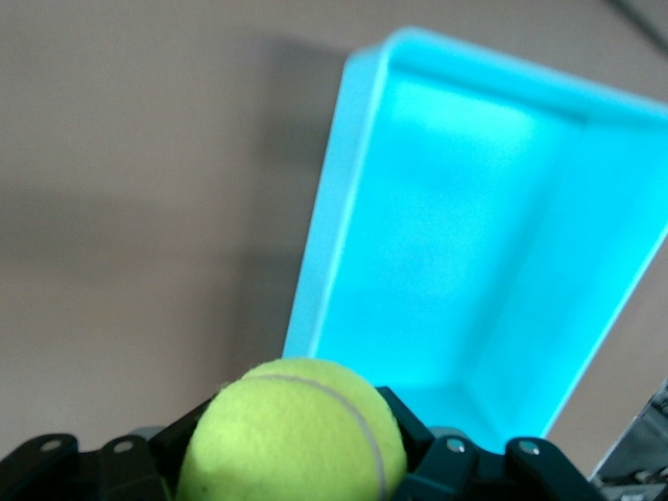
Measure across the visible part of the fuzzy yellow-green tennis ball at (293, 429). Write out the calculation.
Real span ≈ 5.4 cm
Endpoints: (195, 429), (398, 429)
Span in the image = 398 - 195 = 203 px
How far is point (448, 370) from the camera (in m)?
0.423
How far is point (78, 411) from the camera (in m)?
0.323
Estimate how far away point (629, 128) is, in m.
0.309
